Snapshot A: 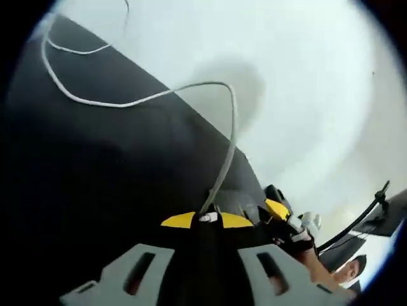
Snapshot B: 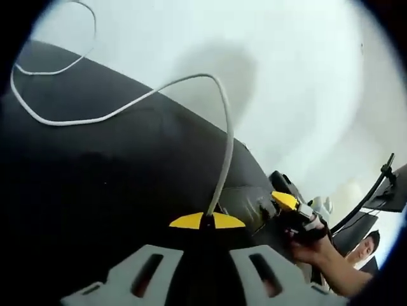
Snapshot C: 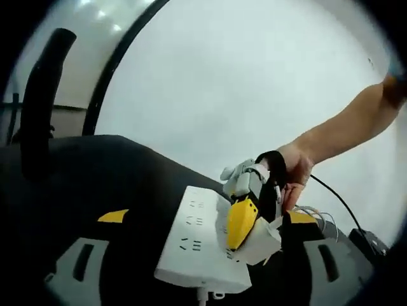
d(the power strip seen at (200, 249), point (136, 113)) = 19.9 inches
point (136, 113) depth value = 18.2 inches
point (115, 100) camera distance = 18.1 inches
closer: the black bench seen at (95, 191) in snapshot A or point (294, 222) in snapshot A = The black bench seen at (95, 191) in snapshot A
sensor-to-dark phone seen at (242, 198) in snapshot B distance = 8.1 inches
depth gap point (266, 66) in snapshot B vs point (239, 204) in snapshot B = 5.1 inches
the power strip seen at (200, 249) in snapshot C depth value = 4.5 inches
